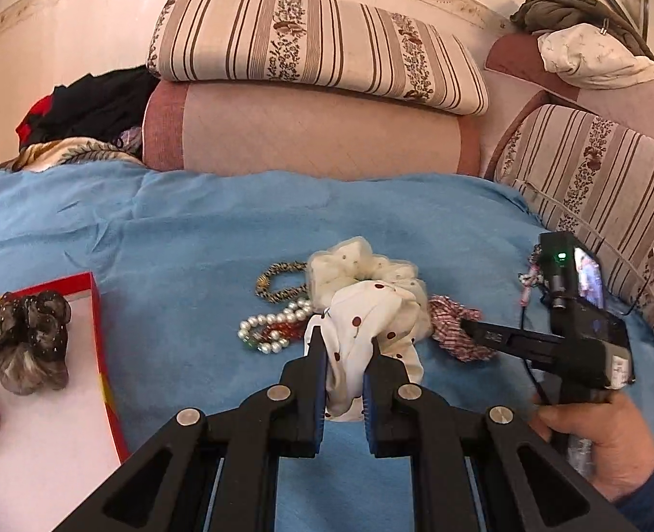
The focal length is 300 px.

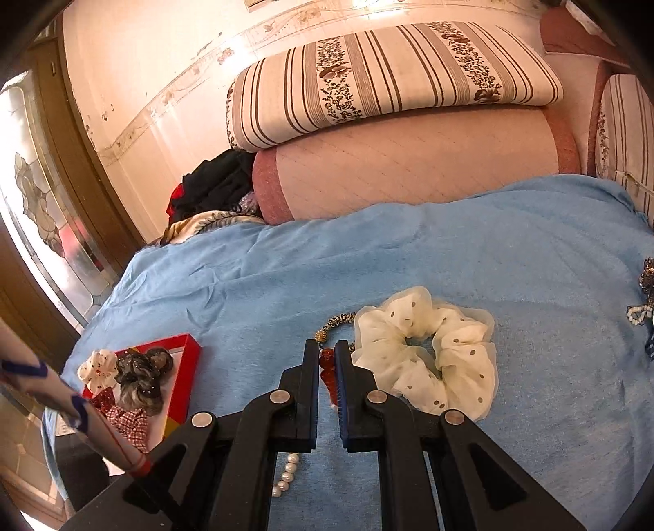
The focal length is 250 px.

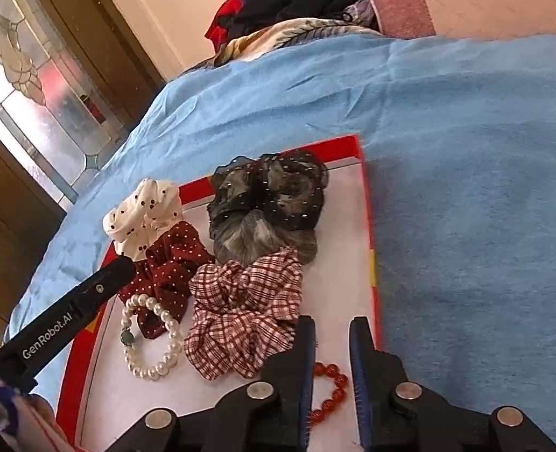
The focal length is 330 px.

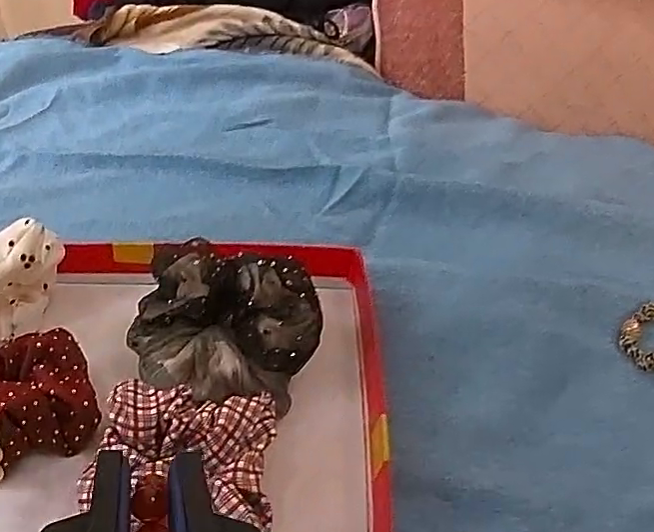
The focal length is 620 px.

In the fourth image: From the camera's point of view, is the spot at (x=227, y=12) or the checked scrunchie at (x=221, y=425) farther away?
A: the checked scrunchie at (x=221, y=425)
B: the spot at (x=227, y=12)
B
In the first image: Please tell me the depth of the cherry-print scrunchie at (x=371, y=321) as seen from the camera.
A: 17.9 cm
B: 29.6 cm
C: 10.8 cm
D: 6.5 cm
C
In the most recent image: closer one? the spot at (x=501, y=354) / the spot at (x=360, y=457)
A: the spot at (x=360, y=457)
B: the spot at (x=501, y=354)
A
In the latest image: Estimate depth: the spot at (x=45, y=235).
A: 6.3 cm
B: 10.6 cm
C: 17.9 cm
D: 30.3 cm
D
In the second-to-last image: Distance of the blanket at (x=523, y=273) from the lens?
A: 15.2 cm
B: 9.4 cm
A
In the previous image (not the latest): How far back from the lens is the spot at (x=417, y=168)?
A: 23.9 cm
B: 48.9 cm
A
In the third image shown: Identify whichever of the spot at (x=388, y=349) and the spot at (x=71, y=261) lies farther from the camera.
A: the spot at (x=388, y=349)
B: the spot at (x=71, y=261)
B
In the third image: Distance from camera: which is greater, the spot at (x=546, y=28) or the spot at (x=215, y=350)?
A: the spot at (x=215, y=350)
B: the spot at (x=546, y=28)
B
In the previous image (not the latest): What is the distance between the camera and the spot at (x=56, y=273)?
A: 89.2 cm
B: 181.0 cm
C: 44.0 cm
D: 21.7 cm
C
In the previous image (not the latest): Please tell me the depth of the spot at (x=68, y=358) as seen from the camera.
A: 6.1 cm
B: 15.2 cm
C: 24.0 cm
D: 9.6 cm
C
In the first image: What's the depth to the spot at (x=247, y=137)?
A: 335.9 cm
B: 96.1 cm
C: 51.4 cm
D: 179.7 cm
C
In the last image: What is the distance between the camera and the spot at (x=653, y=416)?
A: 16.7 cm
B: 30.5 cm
B
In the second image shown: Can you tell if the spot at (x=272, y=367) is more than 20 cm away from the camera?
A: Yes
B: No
A
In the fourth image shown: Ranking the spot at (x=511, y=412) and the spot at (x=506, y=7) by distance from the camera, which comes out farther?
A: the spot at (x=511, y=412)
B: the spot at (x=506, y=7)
B
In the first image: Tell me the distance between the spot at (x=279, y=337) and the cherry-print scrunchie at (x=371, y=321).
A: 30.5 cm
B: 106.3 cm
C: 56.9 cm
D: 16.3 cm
D
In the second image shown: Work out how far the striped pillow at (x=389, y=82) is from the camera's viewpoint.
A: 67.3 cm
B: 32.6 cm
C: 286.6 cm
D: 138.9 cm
B
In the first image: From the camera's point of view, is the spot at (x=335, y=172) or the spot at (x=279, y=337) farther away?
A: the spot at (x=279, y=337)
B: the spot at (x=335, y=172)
B
